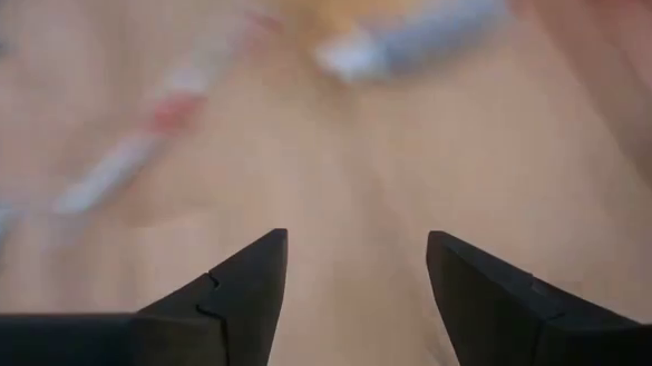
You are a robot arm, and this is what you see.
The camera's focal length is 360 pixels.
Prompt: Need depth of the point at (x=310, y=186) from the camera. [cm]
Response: about 19 centimeters

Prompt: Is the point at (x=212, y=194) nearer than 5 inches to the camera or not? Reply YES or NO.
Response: NO

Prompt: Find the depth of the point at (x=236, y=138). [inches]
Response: about 8 inches

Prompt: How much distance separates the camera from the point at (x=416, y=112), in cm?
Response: about 19 centimeters

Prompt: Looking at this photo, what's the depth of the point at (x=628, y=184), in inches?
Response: about 6 inches

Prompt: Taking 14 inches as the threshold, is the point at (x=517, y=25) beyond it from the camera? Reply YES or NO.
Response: NO

